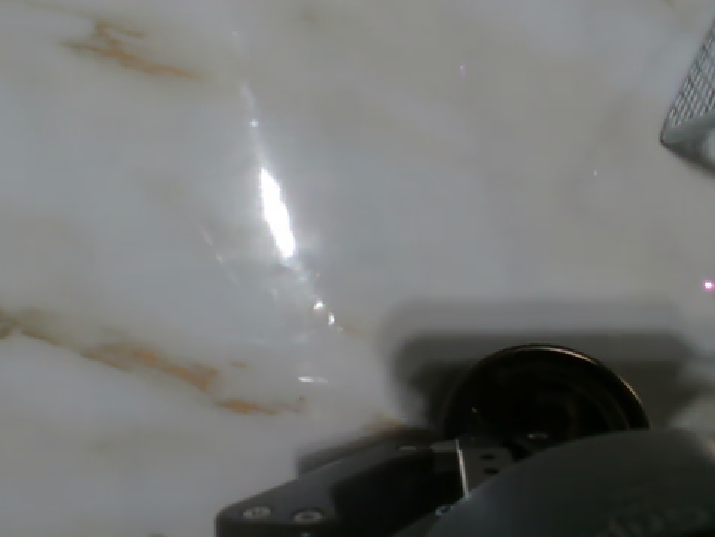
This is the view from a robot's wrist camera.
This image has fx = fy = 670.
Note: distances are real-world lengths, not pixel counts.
what is distance between the spot at pixel x=568, y=313 and the spot at pixel x=99, y=513
Round it. 6 inches.
Estimate the camera's range to the spot at pixel x=99, y=513. Round it. 8 inches.
What's the straight distance from the spot at pixel x=119, y=410 over to the spot at pixel x=508, y=308? Round it. 5 inches.
